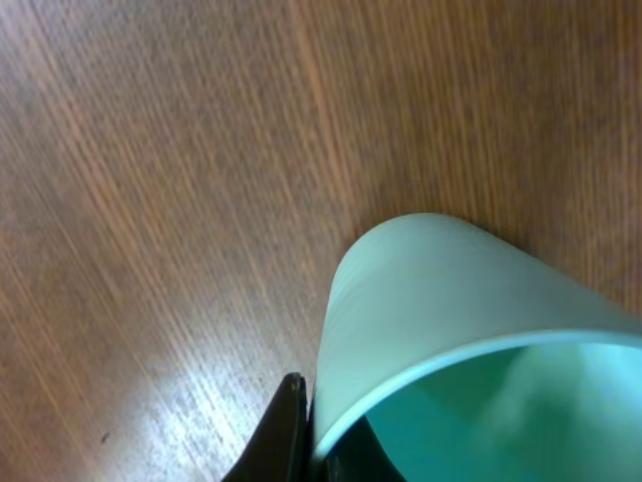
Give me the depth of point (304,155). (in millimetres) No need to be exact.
134
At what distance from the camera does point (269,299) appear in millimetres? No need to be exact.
152
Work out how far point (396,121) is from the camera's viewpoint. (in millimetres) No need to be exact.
130
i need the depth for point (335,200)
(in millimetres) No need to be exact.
139
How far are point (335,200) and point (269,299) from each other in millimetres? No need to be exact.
42
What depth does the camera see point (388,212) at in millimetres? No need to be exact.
140
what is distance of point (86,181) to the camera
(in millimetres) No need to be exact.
139
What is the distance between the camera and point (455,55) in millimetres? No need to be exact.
123
